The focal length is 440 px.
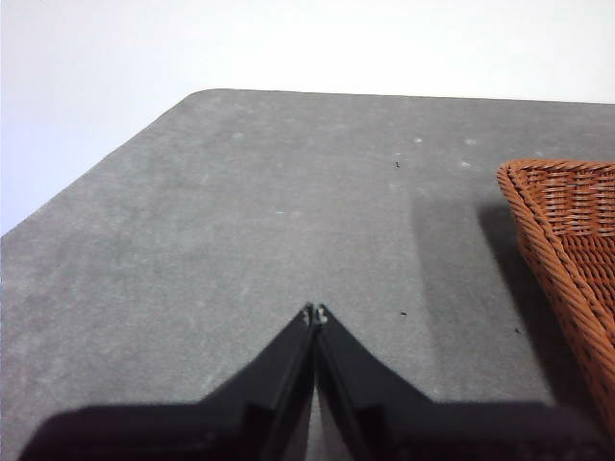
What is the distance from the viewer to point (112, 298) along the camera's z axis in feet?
1.006

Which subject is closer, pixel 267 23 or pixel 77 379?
pixel 77 379

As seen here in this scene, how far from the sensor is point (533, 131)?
58.4 centimetres

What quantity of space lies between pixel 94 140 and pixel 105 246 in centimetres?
50.4

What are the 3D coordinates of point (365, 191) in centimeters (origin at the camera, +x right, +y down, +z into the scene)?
(5.1, -4.0, 44.1)

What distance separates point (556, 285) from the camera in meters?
0.233

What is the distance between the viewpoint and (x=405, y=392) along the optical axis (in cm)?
8.2

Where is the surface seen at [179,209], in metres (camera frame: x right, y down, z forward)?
(-0.126, -0.020, 0.407)

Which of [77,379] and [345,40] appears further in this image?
[345,40]

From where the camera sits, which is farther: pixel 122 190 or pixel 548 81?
pixel 548 81

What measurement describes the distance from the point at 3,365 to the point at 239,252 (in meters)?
0.168

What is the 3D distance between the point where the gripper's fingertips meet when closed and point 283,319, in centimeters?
17.1

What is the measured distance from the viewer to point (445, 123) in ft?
2.000

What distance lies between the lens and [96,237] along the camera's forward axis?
36.9 centimetres

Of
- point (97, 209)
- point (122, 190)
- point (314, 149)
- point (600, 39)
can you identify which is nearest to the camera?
point (97, 209)

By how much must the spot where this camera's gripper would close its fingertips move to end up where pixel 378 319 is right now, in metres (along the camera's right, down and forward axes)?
(0.041, 0.029, 0.168)

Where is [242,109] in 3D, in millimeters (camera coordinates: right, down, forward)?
(-110, -185, 668)

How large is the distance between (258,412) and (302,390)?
44 mm

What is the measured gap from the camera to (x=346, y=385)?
0.275ft

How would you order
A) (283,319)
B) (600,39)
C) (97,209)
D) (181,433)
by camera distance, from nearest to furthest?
(181,433) → (283,319) → (97,209) → (600,39)

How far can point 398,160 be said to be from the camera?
502 millimetres

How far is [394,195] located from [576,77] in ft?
1.471

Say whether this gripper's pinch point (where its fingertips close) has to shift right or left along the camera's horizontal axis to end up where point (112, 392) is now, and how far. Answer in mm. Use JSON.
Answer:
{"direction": "left", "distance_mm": 113}

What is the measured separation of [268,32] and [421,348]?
58.8 centimetres

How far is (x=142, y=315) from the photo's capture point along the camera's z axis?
29.2 centimetres

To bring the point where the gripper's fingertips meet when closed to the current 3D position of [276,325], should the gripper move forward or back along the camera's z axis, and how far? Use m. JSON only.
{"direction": "forward", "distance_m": 0.163}

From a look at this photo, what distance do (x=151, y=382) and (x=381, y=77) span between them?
0.602 meters
